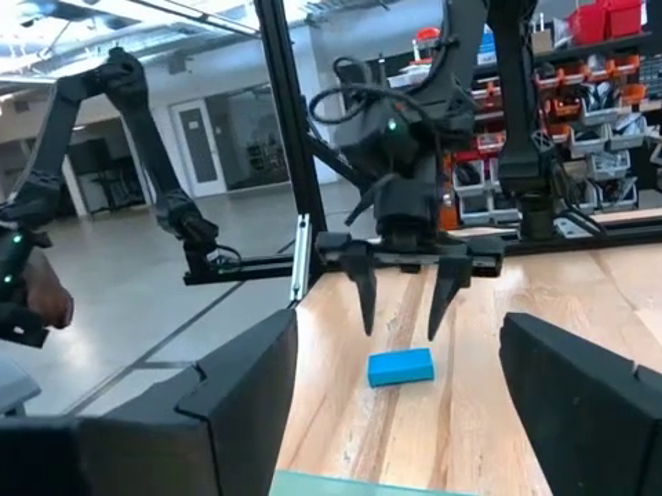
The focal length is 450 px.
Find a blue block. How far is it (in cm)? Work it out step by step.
Location: (396, 367)
Edges: (368, 371), (433, 363)
Size in the image = √((433 - 368)² + (371 - 363)²) = 65 px
Real size ≈ 6.1 cm
Distance = focal length · real size / size in the image = 450 · 6.1 / 65 = 42.2 cm
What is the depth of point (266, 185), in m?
5.193
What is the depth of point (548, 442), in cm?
8.3
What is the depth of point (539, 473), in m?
0.294
